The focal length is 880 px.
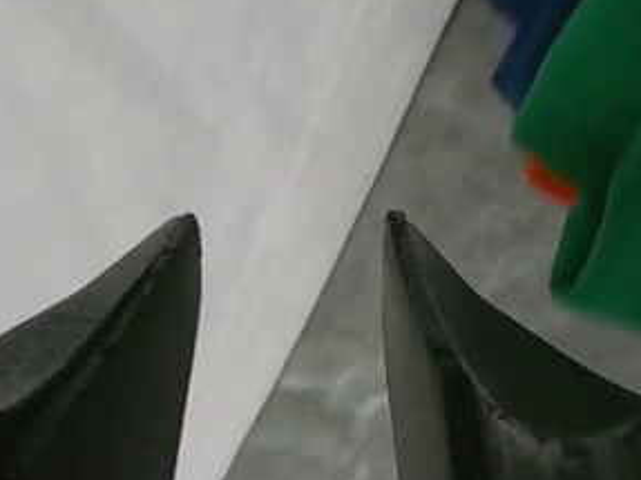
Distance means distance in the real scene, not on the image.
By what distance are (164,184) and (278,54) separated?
0.054 m

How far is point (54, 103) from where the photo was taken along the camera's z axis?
25.4cm

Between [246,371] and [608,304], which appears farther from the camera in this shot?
[246,371]

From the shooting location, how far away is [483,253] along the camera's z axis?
0.939 ft

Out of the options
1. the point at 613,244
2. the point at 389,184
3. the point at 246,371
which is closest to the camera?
the point at 613,244

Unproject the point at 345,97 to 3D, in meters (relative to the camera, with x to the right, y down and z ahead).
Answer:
(0.007, -0.042, 0.257)

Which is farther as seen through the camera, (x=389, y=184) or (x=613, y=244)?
(x=389, y=184)

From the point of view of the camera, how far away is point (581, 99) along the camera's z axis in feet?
0.600

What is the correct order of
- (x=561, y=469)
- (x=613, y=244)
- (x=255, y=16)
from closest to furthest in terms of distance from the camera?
(x=561, y=469)
(x=613, y=244)
(x=255, y=16)

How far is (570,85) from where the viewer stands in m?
0.184

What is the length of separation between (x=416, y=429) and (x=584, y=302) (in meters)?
0.103

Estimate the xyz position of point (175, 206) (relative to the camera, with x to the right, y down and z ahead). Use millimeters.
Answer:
(-45, -11, 273)

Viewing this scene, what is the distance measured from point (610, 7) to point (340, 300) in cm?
14.4

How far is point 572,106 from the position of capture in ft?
0.604

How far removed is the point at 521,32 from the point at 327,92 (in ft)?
0.199

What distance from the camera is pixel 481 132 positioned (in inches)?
10.41

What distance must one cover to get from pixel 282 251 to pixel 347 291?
0.026 m

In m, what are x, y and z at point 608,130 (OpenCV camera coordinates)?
(0.059, -0.023, 0.180)

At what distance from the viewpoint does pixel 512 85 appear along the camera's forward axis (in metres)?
0.225

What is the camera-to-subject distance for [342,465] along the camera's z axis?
33.0 centimetres

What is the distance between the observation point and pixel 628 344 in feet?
1.009

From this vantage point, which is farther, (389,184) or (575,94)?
(389,184)

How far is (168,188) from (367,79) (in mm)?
70
